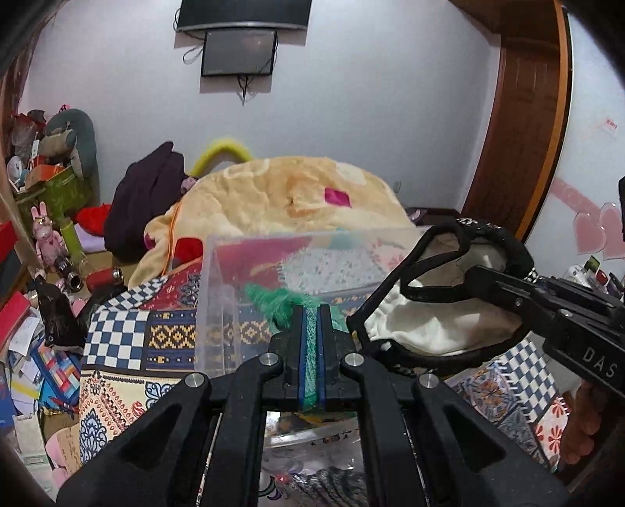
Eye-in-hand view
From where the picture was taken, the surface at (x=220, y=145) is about 126 cm away.
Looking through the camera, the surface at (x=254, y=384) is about 7 cm away.
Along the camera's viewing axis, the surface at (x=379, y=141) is 153 cm out.
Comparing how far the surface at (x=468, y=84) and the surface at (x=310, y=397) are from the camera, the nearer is the surface at (x=310, y=397).
